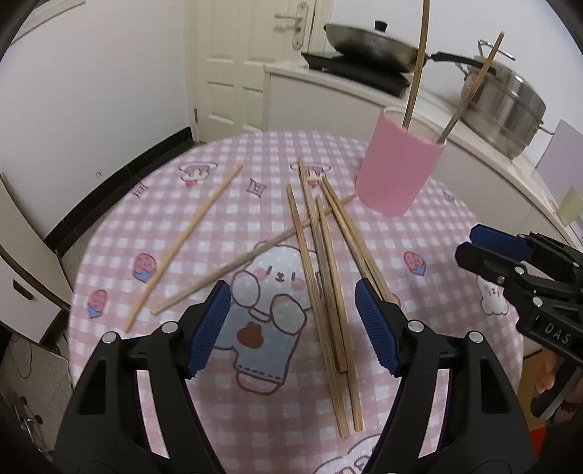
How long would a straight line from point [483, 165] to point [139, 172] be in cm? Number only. 178.6
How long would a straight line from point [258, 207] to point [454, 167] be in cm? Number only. 44.4
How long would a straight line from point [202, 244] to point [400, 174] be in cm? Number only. 21.4
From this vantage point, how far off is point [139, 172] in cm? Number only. 129.0
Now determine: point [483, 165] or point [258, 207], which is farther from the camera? point [483, 165]
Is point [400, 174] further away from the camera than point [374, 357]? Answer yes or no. Yes.
